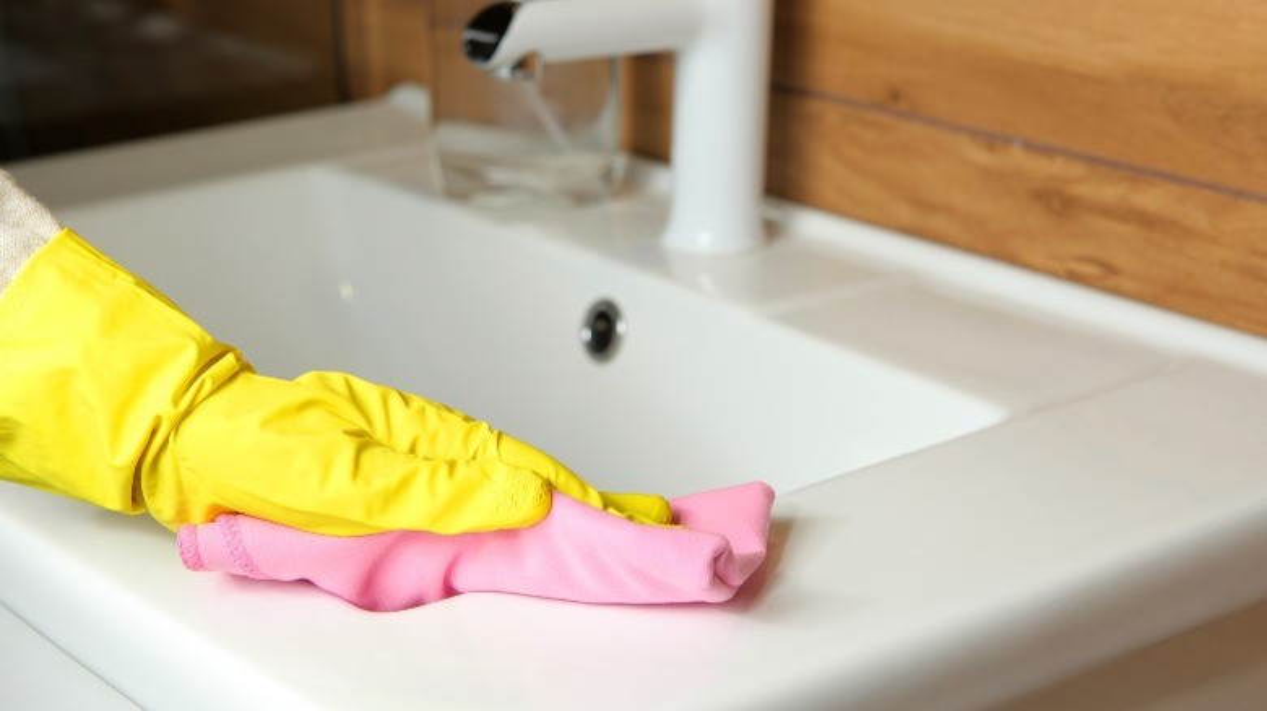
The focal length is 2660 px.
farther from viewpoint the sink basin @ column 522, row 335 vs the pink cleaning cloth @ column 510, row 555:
sink basin
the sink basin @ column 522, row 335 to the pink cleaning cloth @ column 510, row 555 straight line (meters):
0.394
